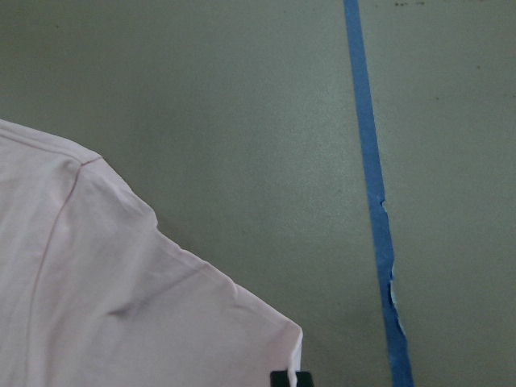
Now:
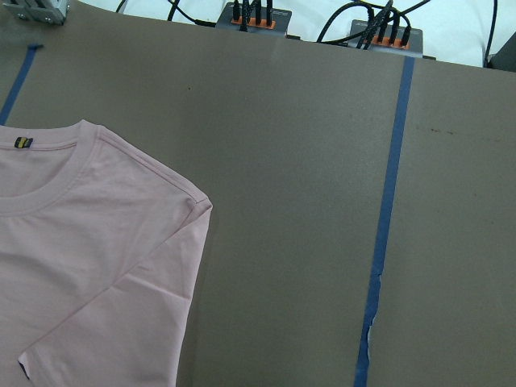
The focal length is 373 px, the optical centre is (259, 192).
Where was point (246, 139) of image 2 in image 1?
[147, 70]
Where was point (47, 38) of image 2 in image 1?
out of view
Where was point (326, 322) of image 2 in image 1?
[322, 292]
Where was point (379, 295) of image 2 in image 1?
[390, 232]
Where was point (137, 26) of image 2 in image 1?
out of view
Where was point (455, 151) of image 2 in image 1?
[433, 22]
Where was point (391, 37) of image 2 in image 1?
out of view
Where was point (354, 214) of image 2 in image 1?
[322, 130]
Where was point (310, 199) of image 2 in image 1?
[254, 125]
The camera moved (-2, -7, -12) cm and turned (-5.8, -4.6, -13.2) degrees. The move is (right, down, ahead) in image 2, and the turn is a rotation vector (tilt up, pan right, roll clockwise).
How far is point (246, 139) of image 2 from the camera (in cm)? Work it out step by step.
Same point in image 1: (147, 70)
Lens distortion: small
With the camera's turn undone = (147, 70) rotated by (5.8, 4.6, 13.2) degrees = (210, 10)
Shift in y = 10 - 139 = -129 px
Pixels from centre = 10 - 192 = -182 px
Depth = (focal length * move down - pixels from centre * move ahead) / shift = (373 * (-7) - (-182) * (-12)) / (-129) = (-2611 - 2184) / (-129) = -4795 / (-129) = 37.2 cm
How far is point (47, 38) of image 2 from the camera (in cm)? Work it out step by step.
Same point in image 1: out of view, so can't triangulate
Depth ≈ 41.7 cm
